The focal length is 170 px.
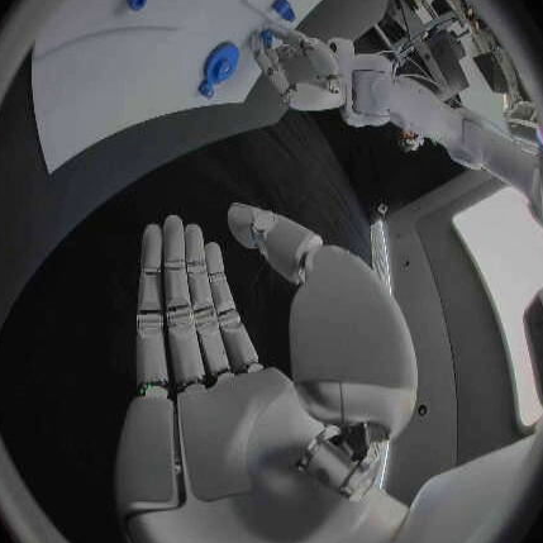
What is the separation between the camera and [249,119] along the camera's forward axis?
0.471 metres

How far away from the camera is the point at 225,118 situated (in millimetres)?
355

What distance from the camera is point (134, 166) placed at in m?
0.213

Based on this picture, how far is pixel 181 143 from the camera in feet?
0.953

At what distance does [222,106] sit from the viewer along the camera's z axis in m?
0.299

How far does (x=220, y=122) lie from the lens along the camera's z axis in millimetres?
350

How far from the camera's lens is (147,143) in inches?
8.05

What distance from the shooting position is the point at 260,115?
505mm

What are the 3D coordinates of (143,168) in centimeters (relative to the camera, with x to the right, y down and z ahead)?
(-23.7, -15.4, 24.1)

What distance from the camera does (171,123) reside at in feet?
0.712
